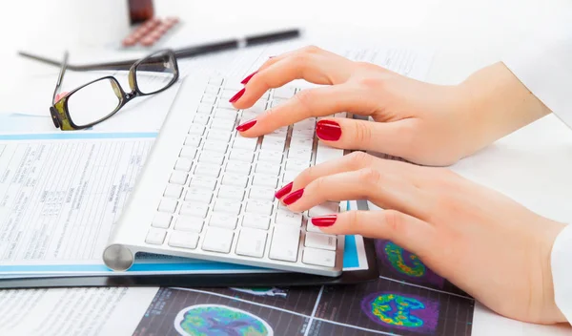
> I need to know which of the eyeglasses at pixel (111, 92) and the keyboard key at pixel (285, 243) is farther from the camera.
the eyeglasses
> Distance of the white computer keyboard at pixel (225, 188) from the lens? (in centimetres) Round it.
61 centimetres
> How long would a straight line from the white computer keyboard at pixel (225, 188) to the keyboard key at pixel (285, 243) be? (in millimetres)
60 millimetres
